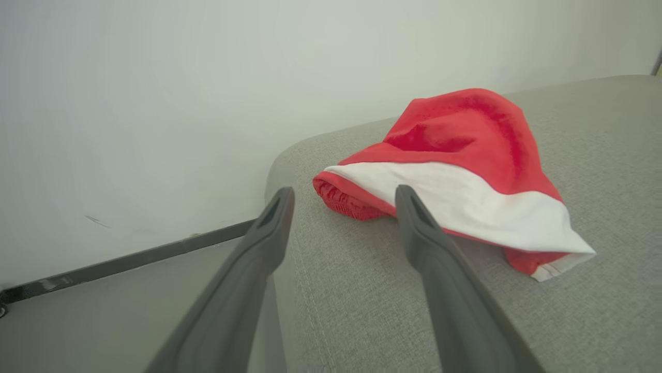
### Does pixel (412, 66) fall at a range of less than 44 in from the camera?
Yes.

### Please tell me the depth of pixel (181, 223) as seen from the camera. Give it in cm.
Approx. 70.4 cm.

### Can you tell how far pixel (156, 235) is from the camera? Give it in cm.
Approx. 70.0 cm.

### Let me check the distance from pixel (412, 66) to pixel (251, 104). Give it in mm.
Approx. 423 mm.

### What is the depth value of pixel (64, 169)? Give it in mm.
Approx. 546 mm.

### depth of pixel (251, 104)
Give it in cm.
Approx. 60.1 cm.

